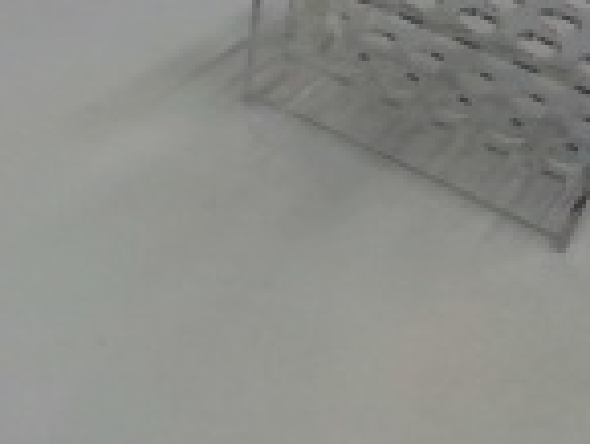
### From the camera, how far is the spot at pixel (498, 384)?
Approx. 28.9cm

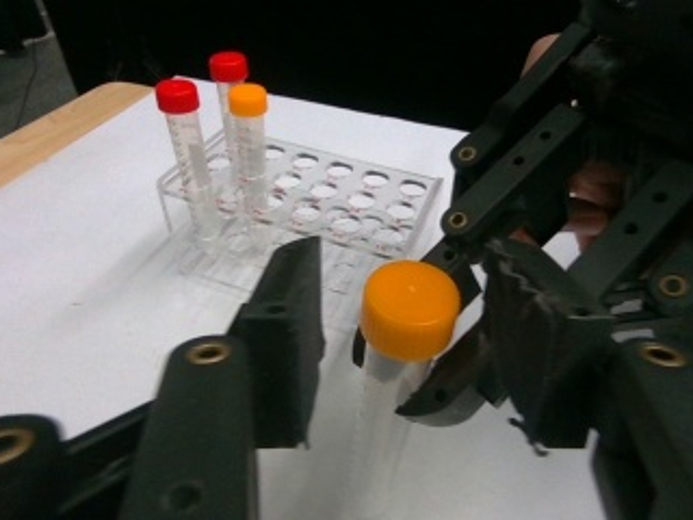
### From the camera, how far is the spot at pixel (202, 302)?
Approx. 30.4cm

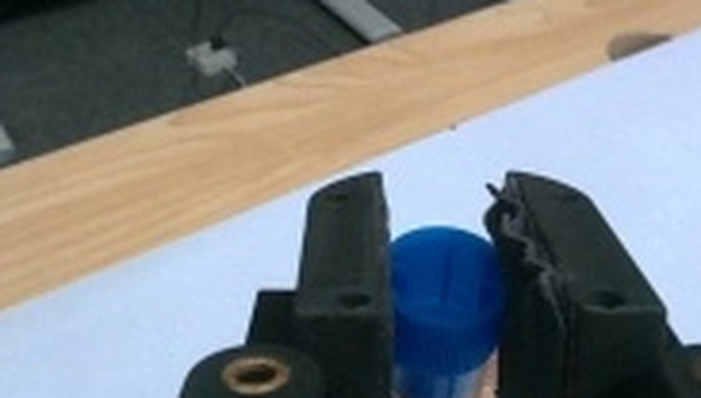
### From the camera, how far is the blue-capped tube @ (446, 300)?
Approx. 8.5cm

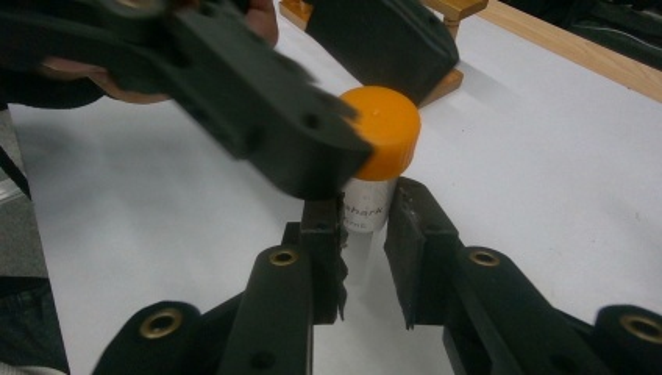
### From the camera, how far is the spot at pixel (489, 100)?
Approx. 32.4cm

